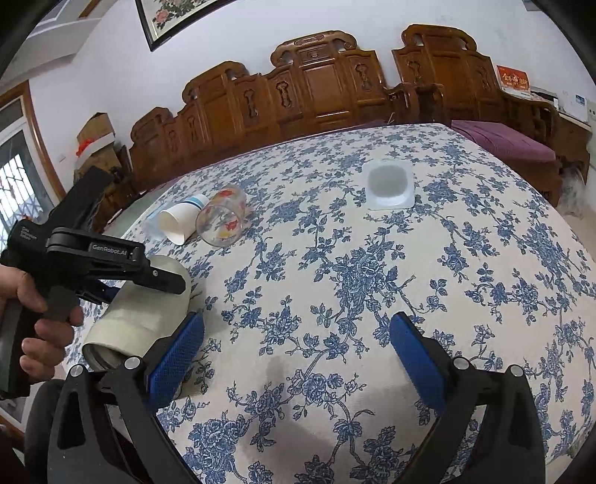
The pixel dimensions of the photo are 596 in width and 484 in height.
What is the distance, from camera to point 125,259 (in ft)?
0.441

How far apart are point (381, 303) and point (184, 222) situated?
31.5 cm

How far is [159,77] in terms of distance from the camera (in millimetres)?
1153

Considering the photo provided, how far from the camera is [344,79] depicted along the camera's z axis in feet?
3.349

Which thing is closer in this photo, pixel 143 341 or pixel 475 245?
pixel 143 341

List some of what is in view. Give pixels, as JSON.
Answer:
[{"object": "clear square lid", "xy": [389, 184]}]

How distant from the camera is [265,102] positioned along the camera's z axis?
3.906ft

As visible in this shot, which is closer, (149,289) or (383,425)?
(383,425)

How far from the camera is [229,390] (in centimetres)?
15.3

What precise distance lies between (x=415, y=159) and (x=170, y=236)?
0.476m

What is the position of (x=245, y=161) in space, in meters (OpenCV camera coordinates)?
(-0.163, -0.289, 0.683)

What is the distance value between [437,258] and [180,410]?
273 millimetres

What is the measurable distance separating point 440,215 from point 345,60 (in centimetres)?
127.9

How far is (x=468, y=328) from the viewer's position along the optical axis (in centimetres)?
13.1

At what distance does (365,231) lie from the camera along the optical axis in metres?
0.253

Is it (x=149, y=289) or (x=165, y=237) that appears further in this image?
(x=165, y=237)

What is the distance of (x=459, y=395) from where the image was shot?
0.157ft

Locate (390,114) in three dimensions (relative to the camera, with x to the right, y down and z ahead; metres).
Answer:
(0.525, -0.766, 1.047)
